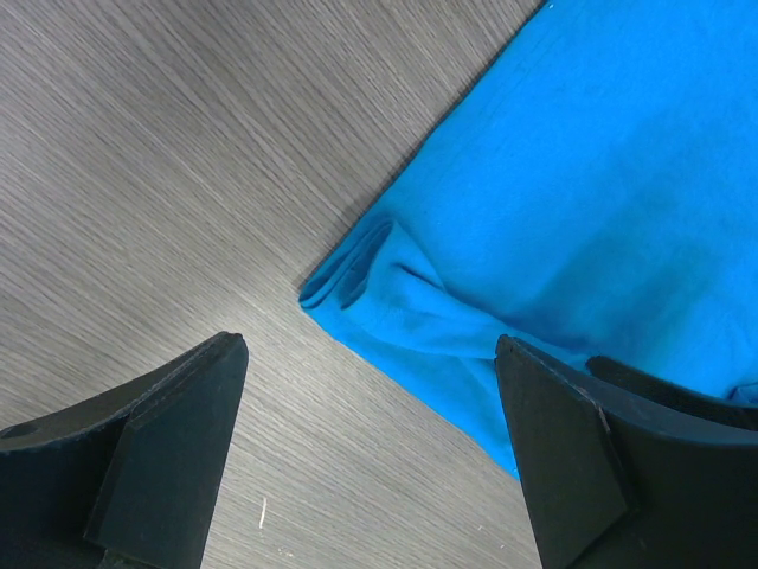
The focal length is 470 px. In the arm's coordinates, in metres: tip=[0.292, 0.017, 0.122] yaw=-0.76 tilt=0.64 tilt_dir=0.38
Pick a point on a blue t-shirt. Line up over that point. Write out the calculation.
Blue t-shirt: pixel (569, 178)
Spot straight below the gripper: (309, 263)
Gap right in the image ~ 0.155 m
Gap up in the image ~ 0.043 m
Image right, in the arm's axes = (cos(yaw), sin(yaw)) = (cos(-0.76), sin(-0.76)) = (0.725, -0.689)
Image up, in the arm's axes = (-sin(yaw), cos(yaw)) = (0.689, 0.725)
Move = gap right * image right + gap up * image up = 0.155 * (0.725, -0.689) + 0.043 * (0.689, 0.725) = (0.142, -0.076) m
Target = tip + move = (0.292, 0.017) + (0.142, -0.076) = (0.434, -0.059) m
Distance to move = sqrt(0.142**2 + (-0.076)**2) = 0.161 m
Lined up to begin with (within 0.02 m)? 0.161 >= 0.02, so no
